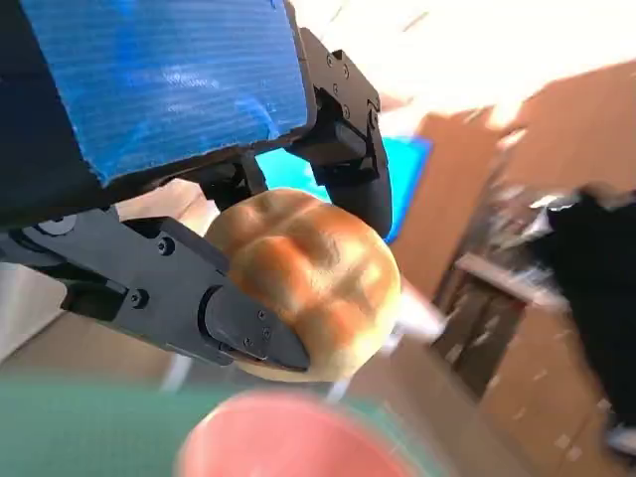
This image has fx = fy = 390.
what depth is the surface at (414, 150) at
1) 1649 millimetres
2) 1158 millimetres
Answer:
2
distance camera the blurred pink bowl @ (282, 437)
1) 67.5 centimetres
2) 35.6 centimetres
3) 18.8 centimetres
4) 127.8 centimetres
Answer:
2
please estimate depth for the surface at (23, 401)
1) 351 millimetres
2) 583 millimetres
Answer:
1
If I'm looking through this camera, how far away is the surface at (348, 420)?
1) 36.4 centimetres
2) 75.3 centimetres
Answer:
1
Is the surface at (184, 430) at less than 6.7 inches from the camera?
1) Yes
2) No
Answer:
2
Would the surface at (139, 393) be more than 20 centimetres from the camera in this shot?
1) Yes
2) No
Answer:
1
